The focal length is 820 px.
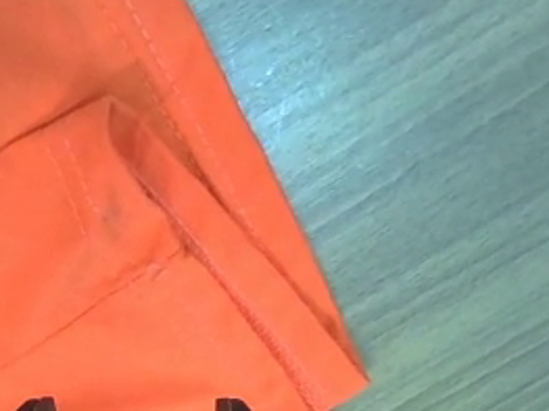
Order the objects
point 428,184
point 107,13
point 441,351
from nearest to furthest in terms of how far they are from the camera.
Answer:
point 107,13 < point 428,184 < point 441,351

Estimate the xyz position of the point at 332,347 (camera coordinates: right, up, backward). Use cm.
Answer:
(1.8, -4.4, -25.5)

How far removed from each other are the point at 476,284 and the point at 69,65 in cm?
14.0

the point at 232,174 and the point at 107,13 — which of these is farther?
the point at 232,174

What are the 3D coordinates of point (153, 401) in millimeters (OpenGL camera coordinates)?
(-37, -60, -246)

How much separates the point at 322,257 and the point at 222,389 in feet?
0.168

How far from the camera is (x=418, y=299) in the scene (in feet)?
0.849

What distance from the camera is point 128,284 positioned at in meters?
0.228

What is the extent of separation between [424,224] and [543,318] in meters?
0.058

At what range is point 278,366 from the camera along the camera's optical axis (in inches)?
9.94

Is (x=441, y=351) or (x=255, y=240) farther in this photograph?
(x=441, y=351)

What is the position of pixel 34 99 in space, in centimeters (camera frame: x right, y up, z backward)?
(-6.0, 2.7, -20.4)

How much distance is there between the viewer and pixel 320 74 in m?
0.224

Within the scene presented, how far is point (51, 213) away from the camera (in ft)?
0.698

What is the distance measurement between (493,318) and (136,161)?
0.418ft

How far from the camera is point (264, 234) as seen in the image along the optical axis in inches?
9.27

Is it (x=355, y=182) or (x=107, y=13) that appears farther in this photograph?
(x=355, y=182)

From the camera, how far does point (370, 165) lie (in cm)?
23.8

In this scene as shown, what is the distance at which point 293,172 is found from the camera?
0.232 m

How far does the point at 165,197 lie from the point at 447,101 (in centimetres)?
8.2

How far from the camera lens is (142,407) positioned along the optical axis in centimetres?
24.5

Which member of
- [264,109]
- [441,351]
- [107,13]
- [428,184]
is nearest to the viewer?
[107,13]

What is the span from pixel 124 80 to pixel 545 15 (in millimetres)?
114
